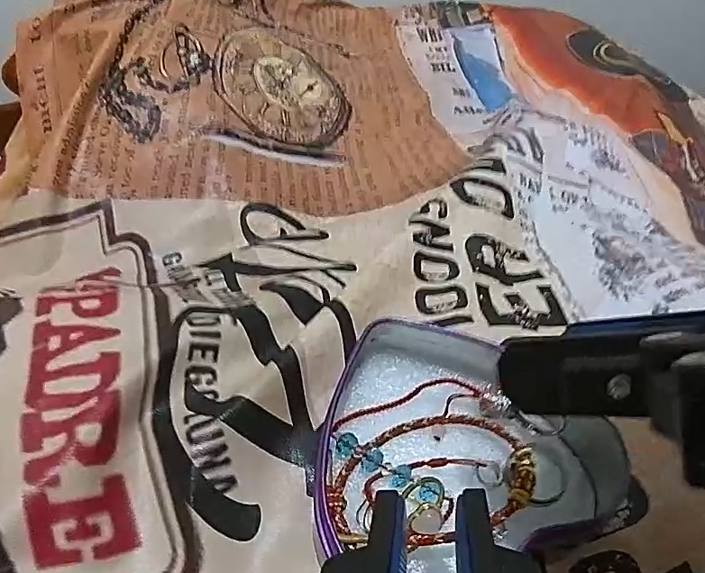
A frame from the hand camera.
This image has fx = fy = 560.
Guess how far the surface at [501, 510] is from the lens. (in millimetres) Reply in plain English. The depth at the surface at [501, 510] is 147 millimetres.
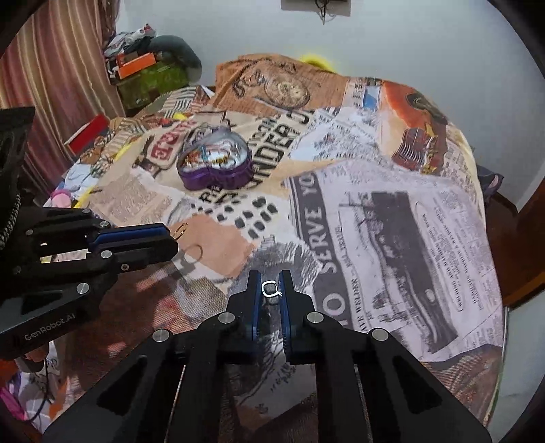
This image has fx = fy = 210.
Guess how far the surface at [261, 88] is from the lens. (in millimetres) Reply in plain English. The depth at the surface at [261, 88] is 470 millimetres.
